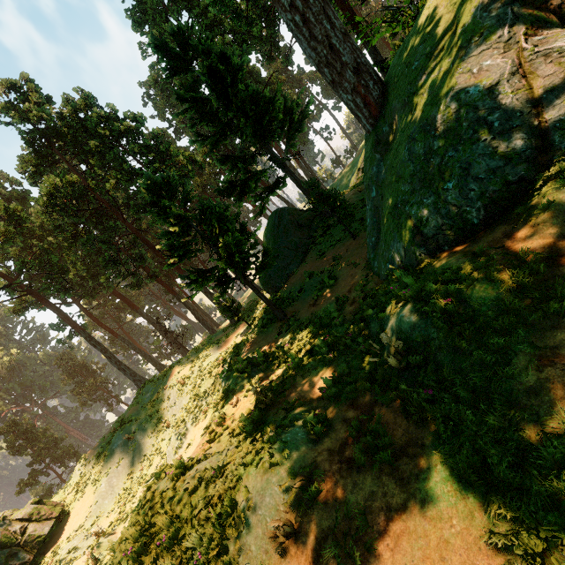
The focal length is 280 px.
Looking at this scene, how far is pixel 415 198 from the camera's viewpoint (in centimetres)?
719

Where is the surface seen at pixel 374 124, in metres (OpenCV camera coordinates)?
(3.71, -6.35, 11.38)

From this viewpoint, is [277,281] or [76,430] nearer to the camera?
[277,281]

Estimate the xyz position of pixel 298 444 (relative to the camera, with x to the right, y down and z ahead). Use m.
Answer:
(0.33, 3.23, 5.63)

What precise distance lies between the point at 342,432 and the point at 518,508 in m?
3.10

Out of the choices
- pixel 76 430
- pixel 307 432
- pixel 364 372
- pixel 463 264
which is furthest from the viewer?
pixel 76 430

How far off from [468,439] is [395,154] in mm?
8193

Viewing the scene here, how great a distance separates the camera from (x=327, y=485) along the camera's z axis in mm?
4719

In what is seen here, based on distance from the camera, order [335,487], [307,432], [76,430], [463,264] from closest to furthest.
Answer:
[335,487] < [463,264] < [307,432] < [76,430]

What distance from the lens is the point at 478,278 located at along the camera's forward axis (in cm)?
461

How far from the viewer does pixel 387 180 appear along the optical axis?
30.4ft

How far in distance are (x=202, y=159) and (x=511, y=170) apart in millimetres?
39891

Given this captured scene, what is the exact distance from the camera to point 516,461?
2920 mm

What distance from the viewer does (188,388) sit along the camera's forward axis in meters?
21.6

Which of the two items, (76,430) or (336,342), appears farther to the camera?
(76,430)

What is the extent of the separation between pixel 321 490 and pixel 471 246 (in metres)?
5.29

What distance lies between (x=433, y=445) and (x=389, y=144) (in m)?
9.96

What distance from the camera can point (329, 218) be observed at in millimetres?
13109

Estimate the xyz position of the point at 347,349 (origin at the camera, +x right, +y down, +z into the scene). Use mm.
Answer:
(1832, 1882, 7977)

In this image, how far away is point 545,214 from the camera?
14.7 feet

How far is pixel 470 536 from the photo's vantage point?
9.45ft

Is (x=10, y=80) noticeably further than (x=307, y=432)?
Yes

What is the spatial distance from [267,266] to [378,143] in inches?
303
